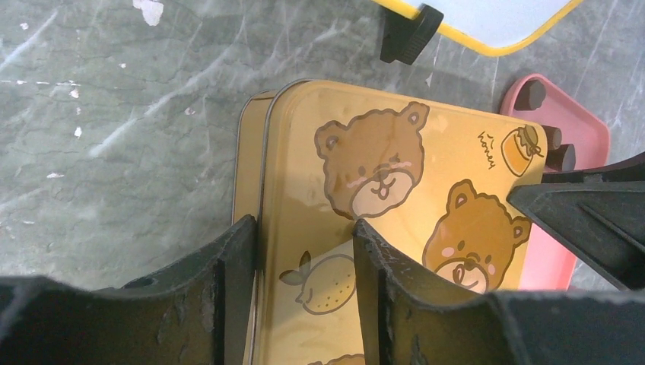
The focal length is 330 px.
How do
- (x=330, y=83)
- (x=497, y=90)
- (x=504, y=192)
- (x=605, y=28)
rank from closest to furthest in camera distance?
(x=330, y=83), (x=504, y=192), (x=497, y=90), (x=605, y=28)

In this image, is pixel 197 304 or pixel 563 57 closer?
pixel 197 304

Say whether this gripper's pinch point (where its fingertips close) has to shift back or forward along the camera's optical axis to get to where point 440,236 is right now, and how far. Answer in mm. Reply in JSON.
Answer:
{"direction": "forward", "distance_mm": 27}

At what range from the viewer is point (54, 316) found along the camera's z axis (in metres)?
0.04

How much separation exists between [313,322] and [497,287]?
0.435 feet

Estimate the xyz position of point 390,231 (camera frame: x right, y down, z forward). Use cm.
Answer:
(3.3, 2.3, 15.8)

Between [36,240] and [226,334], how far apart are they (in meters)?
0.11

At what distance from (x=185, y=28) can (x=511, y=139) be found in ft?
0.60

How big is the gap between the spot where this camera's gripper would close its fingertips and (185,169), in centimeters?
6.9

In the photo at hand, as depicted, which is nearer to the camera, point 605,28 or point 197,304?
point 197,304

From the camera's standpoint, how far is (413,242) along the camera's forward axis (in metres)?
0.17

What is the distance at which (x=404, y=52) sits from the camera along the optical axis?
18.6 centimetres

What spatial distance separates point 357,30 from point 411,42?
0.119ft

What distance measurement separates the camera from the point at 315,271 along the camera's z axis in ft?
0.46

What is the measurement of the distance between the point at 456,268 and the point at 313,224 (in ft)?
0.33

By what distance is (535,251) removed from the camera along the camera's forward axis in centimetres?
36.1

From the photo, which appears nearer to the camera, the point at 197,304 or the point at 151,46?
the point at 197,304

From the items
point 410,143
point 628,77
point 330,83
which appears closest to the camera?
point 330,83

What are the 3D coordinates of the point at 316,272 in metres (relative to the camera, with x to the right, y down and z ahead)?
(-0.002, 0.037, 0.140)

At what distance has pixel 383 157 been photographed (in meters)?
0.15

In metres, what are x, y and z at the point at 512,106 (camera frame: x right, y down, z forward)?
(0.161, -0.067, 0.276)

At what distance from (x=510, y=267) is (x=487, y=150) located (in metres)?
0.08

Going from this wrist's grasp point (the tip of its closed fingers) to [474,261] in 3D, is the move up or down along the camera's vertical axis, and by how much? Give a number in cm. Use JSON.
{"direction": "down", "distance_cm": 2.8}

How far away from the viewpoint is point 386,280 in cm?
7.9

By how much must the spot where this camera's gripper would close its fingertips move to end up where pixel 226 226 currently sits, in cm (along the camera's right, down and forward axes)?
(-4.7, 0.6, 3.2)

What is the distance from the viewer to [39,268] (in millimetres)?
141

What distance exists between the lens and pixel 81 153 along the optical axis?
141mm
